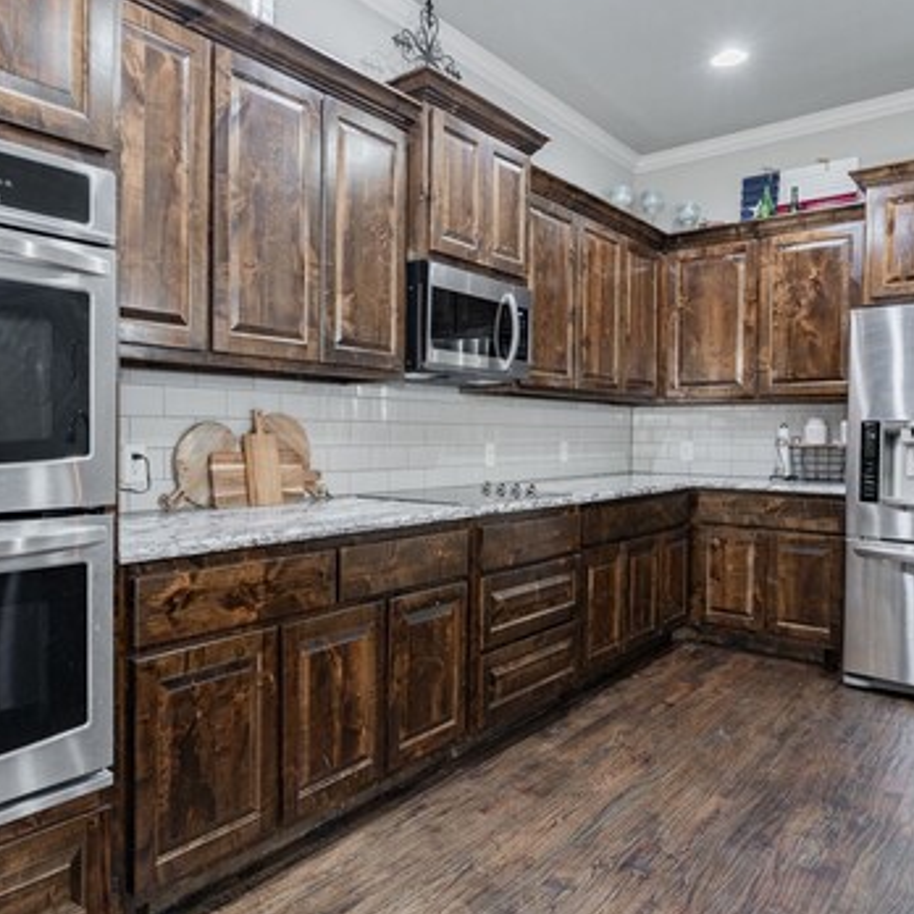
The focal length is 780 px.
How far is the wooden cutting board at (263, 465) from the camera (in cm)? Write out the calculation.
Opposite edges: (256, 410), (267, 506)
Real span ≈ 34.1 cm
Apparent span = √((267 − 256)² + (506 − 410)²) = 97 px
Distance = focal length × real span ÷ apparent span = 780 × 34.1 ÷ 97 = 274.2 cm
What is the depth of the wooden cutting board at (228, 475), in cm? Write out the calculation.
Opposite edges: (225, 450), (229, 508)
Real span ≈ 20.0 cm
Apparent span = √((229 − 225)² + (508 − 450)²) = 58 px
Distance = focal length × real span ÷ apparent span = 780 × 20.0 ÷ 58 = 269.0 cm
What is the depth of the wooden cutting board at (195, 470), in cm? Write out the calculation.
Opposite edges: (218, 421), (174, 509)
Real span ≈ 33.2 cm
Apparent span = √((218 − 174)² + (509 − 421)²) = 98 px
Distance = focal length × real span ÷ apparent span = 780 × 33.2 ÷ 98 = 264.2 cm
